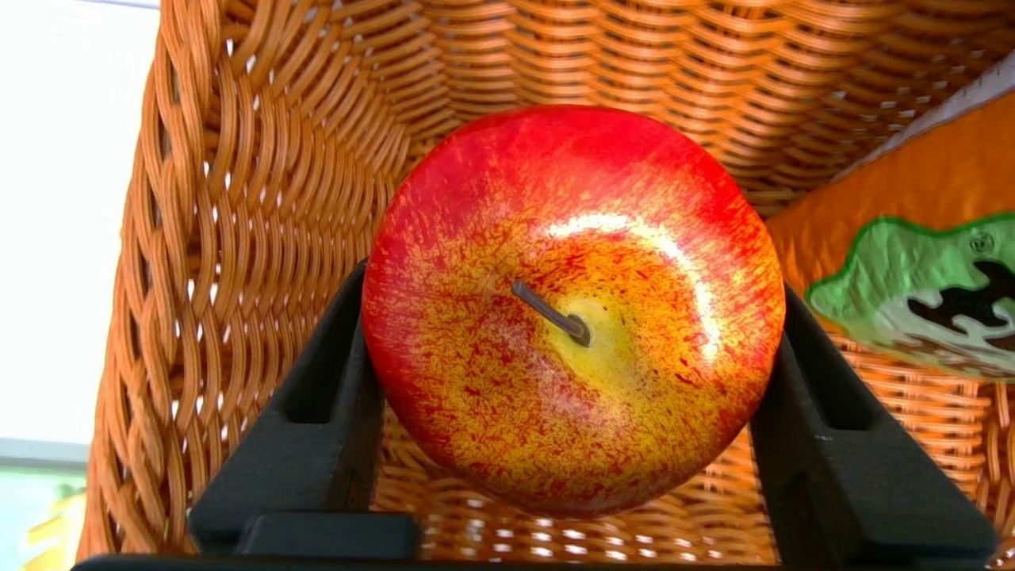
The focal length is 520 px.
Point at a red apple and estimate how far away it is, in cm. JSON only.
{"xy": [565, 203], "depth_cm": 8.0}
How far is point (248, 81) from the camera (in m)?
0.126
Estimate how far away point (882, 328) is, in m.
0.135
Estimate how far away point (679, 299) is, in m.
0.082
